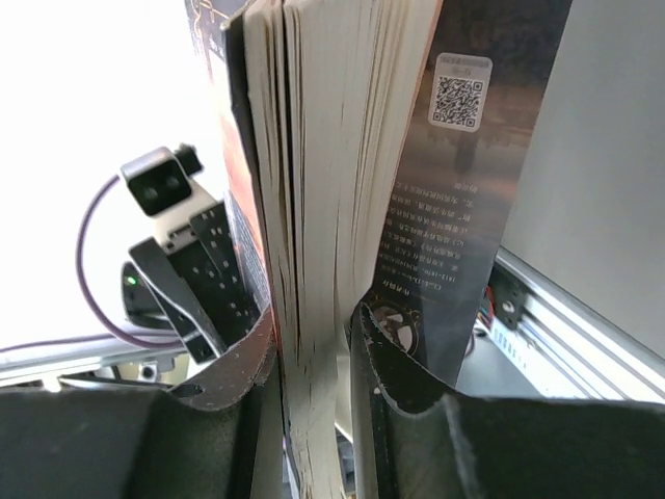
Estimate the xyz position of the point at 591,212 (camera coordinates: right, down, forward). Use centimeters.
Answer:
(25.0, -3.9, 38.9)

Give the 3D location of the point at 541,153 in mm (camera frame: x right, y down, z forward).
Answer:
(231, -110, 445)

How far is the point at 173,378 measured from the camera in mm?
870

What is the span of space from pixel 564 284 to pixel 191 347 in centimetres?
38.4

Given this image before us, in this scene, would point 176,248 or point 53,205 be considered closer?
point 176,248

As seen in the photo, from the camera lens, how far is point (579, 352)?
0.43 meters

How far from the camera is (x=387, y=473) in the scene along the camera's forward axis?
0.07 meters

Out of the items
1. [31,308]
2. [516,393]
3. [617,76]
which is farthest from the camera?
[31,308]

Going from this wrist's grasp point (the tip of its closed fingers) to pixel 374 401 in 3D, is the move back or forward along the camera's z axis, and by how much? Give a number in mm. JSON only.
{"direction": "back", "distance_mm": 70}

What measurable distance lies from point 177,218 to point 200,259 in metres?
0.04

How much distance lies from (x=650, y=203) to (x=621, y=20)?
0.15 metres

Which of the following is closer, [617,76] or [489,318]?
[617,76]

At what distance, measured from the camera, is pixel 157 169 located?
30.5cm

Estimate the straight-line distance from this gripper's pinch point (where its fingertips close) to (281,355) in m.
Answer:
0.04

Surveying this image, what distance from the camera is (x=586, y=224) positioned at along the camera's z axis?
1.305 feet

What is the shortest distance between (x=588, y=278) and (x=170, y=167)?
0.40m

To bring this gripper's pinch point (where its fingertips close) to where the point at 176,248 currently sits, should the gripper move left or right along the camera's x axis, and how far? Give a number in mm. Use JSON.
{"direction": "left", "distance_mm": 112}

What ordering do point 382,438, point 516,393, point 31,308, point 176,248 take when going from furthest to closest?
1. point 31,308
2. point 516,393
3. point 176,248
4. point 382,438

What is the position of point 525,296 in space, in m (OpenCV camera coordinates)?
(0.241, 0.055, 0.506)

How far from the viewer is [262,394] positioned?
0.08m

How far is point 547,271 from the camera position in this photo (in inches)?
18.21

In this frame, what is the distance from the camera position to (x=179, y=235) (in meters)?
0.31

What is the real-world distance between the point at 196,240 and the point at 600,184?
36.2 cm

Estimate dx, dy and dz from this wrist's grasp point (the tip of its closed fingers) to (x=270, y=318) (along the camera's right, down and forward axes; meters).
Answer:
(-0.014, -0.001, -0.030)

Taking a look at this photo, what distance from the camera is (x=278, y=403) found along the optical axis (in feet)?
0.34

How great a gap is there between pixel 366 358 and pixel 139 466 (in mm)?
66

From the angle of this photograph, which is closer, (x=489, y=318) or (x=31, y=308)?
(x=489, y=318)
